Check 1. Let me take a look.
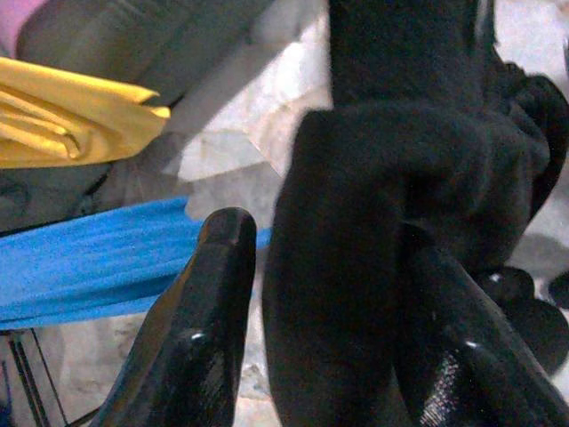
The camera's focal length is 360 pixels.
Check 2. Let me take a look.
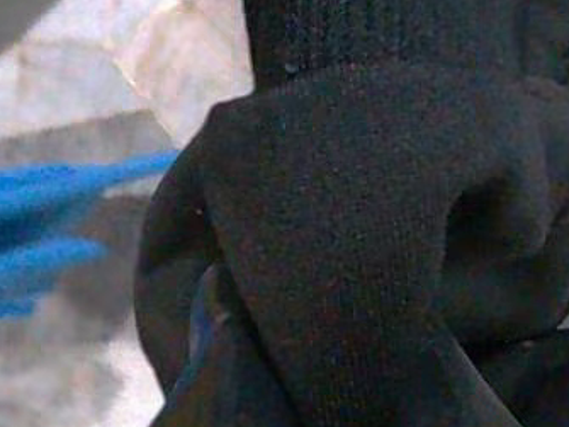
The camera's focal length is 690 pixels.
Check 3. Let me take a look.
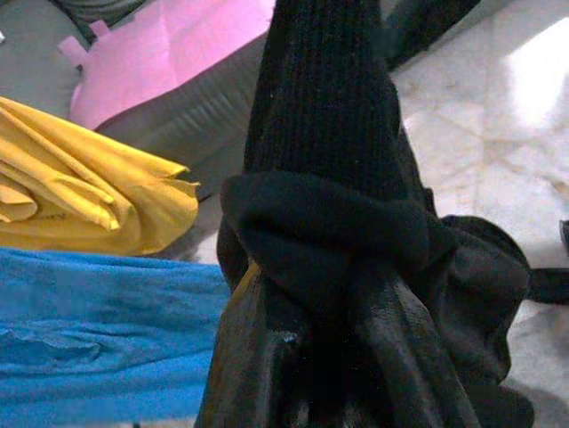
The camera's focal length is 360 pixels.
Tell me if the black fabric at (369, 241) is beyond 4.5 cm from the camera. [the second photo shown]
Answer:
yes
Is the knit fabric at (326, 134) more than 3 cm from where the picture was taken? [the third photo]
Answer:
yes
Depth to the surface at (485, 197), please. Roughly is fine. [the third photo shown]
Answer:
The depth of the surface at (485, 197) is 81 cm.
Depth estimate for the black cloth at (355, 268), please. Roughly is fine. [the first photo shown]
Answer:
The camera sees the black cloth at (355, 268) at a depth of 7 cm.
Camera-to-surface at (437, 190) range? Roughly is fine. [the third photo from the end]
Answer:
The surface at (437, 190) is at a depth of 8 cm.
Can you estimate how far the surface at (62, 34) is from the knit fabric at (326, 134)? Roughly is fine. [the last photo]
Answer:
The distance from the knit fabric at (326, 134) to the surface at (62, 34) is 117 cm.
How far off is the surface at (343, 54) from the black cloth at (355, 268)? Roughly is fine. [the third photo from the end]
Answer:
A straight line from the black cloth at (355, 268) to the surface at (343, 54) would be 5 cm long.
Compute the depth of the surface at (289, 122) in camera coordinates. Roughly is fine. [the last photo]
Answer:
The surface at (289, 122) lies at roughly 7 cm from the camera.
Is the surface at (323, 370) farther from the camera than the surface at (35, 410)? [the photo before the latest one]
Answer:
no
